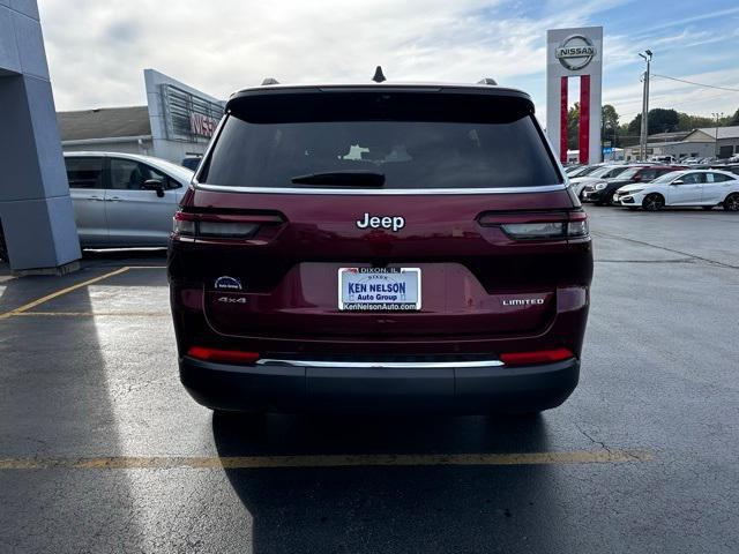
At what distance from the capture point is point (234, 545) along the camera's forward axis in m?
2.43

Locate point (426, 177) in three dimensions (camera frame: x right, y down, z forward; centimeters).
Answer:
(25, -44, 255)

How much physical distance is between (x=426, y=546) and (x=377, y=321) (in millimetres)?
962

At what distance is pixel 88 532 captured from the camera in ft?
8.29

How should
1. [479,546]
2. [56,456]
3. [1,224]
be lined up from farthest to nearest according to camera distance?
[1,224]
[56,456]
[479,546]

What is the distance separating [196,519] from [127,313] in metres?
4.13

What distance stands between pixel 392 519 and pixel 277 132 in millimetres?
1848

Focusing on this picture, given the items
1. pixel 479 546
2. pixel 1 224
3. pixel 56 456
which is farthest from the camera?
pixel 1 224

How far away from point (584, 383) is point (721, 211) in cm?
2060

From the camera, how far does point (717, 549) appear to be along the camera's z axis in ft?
7.80

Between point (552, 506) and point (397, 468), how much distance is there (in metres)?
0.79

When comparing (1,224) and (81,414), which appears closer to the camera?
(81,414)

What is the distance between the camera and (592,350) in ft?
16.2

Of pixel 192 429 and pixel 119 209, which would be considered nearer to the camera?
pixel 192 429

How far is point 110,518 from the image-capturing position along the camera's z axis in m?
2.62

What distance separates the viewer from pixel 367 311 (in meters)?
2.47

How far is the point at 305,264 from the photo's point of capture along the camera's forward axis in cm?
248

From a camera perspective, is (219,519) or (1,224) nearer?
(219,519)

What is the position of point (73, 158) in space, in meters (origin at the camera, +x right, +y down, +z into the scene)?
(-5.04, -2.01, 9.89)

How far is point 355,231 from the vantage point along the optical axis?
2.42 meters

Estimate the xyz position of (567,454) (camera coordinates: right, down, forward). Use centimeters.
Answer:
(109, 97, 319)

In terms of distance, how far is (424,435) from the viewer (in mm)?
3422

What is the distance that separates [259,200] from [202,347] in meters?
0.73
